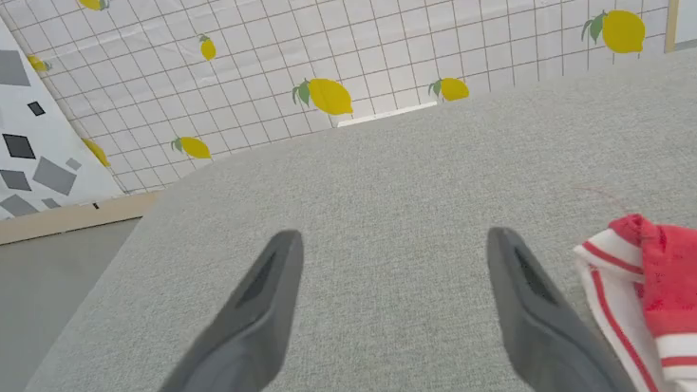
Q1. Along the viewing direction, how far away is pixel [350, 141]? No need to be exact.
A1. Around 0.44 m.

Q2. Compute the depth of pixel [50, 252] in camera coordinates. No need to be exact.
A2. Depth: 1.23 m.

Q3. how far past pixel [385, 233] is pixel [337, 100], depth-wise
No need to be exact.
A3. by 0.70 m

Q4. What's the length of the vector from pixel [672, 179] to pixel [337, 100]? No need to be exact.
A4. Looks like 0.80 m.

